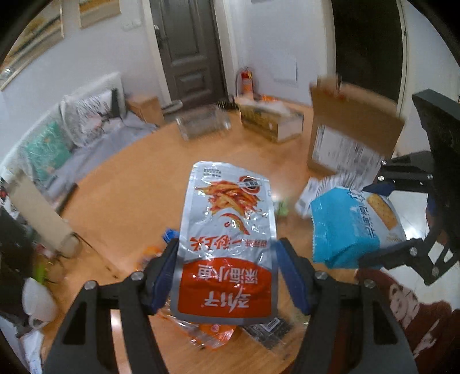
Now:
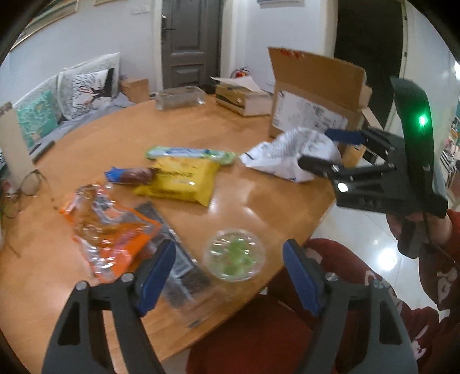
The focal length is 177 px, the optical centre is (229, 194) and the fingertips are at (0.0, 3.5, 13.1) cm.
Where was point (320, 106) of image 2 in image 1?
[360, 143]
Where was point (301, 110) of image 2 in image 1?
[341, 147]
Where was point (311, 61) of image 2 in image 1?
[354, 104]
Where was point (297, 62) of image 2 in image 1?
[340, 104]
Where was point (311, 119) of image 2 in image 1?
[351, 155]
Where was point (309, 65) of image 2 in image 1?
[351, 106]
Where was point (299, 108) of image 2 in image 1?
[339, 145]
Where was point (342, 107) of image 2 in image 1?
[379, 143]
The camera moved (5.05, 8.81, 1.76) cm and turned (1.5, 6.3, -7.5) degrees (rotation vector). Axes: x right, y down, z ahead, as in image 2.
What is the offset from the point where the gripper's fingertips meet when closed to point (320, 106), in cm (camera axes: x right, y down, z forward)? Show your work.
Match in image 1: (360, 143)
Lens distortion: too large to triangulate
Estimated depth ~ 22.2 cm
Right of the camera ~ 14.1 cm
Down from the camera ~ -13.6 cm
Offset = (right, down, depth) - fingertips = (14.1, -13.6, 22.2) - (0.0, 3.5, 13.1) = (14.1, -17.1, 9.1) cm
Between the fingers? no
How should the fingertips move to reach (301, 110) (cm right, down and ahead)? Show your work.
Match in image 1: (341, 147)
Lens distortion: too large to triangulate
Estimated depth ~ 25.2 cm
Right of the camera ~ 11.9 cm
Down from the camera ~ -14.0 cm
Offset = (right, down, depth) - fingertips = (11.9, -14.0, 25.2) - (0.0, 3.5, 13.1) = (11.9, -17.5, 12.1) cm
Between the fingers? no
